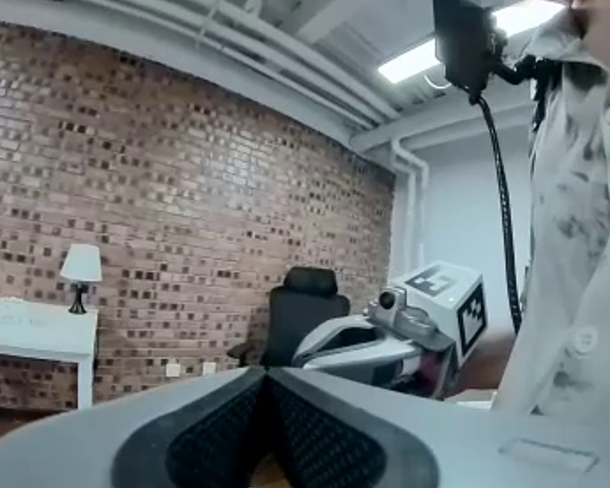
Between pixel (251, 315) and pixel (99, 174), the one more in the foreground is pixel (99, 174).
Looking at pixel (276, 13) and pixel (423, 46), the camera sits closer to pixel (423, 46).
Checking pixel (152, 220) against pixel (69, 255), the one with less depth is pixel (69, 255).
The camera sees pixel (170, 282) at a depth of 144 centimetres.
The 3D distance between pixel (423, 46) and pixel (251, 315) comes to 192 centimetres.
